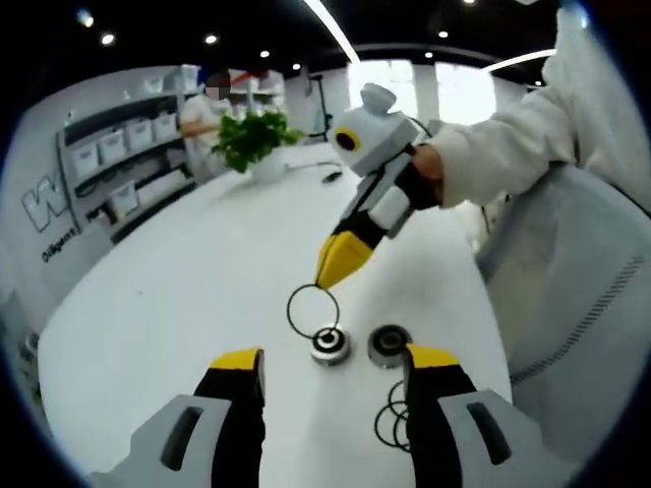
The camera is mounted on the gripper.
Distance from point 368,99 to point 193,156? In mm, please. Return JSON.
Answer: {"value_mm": 2464}
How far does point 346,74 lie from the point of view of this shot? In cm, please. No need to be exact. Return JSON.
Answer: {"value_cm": 396}
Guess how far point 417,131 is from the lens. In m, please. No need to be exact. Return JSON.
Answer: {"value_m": 0.18}
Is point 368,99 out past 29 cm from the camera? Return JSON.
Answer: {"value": false}
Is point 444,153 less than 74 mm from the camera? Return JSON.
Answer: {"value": false}
